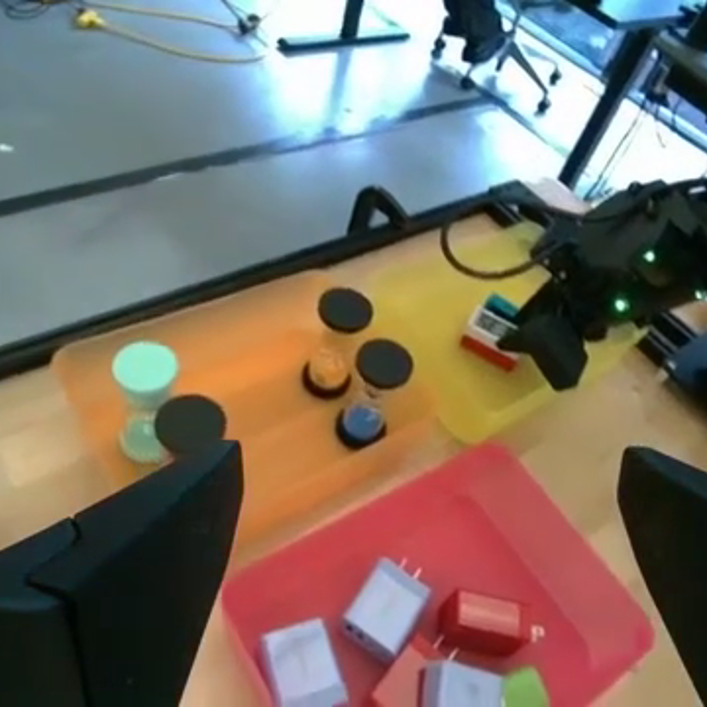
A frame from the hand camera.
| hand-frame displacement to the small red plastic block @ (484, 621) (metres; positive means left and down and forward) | (-0.07, +0.27, +0.26) |
